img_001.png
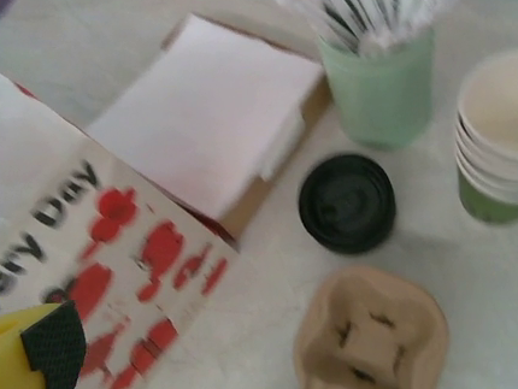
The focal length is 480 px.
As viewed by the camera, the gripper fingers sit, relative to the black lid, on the left.
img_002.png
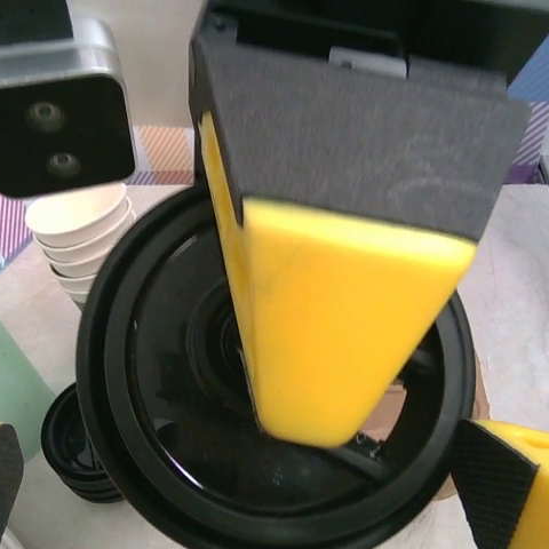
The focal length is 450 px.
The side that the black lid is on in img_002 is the left.
